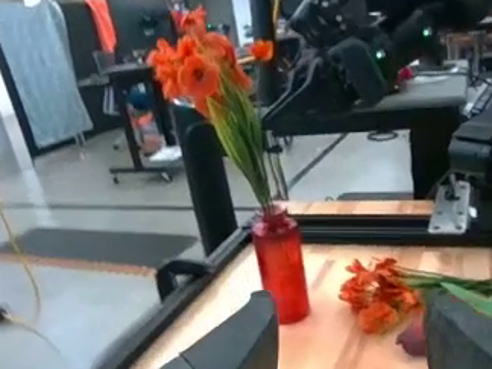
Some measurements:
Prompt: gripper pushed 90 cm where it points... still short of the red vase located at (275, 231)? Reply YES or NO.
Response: NO.

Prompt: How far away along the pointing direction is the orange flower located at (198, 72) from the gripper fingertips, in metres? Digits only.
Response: 0.324

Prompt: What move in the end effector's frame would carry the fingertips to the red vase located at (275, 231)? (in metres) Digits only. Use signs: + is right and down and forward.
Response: (-0.047, 0.130, 0.402)

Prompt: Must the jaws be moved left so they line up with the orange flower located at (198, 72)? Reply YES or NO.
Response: YES.

